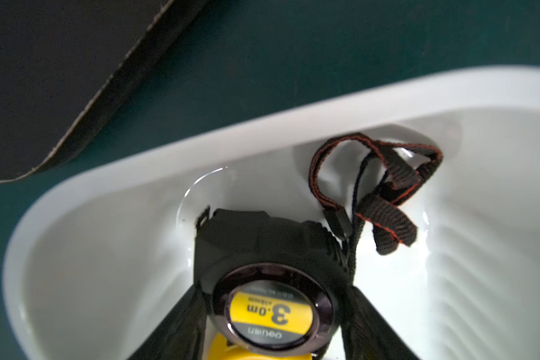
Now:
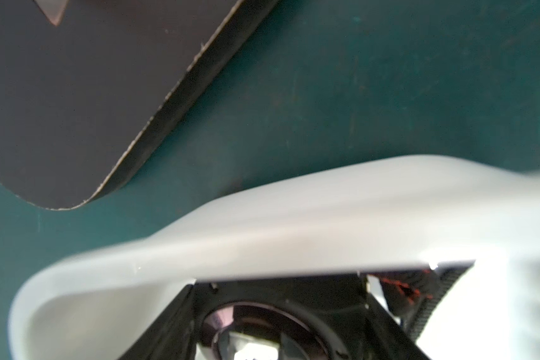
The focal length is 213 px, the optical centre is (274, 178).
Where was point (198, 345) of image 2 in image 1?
moved
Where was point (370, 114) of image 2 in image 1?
[308, 78]
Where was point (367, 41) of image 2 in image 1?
[303, 17]
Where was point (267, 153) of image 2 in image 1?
[225, 115]
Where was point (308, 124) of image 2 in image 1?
[260, 87]
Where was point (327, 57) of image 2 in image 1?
[273, 29]
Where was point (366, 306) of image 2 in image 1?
moved
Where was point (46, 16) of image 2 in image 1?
out of view
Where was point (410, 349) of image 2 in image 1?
on the gripper
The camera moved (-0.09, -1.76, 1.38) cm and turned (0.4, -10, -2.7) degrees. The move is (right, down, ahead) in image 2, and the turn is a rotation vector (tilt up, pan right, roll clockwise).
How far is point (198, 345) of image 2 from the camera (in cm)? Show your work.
In image 1: it moved, so can't triangulate
Depth by eye ≈ 7.9 cm
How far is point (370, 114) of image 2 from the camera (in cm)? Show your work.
In image 1: (308, 78)
Lens distortion: small, but non-square pixels can throw off triangulation
Depth by eye ≈ 7.3 cm
